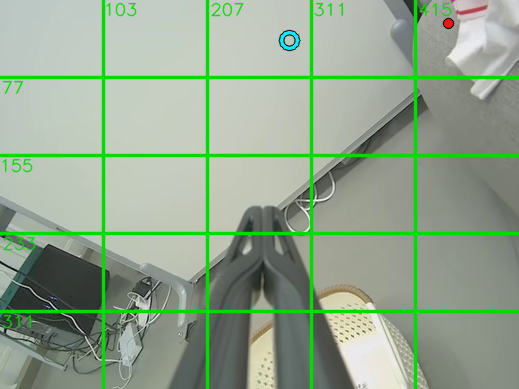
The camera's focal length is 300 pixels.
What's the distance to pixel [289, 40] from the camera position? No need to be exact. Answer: 624 mm from the camera.
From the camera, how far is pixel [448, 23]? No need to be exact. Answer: Roughly 321 mm.
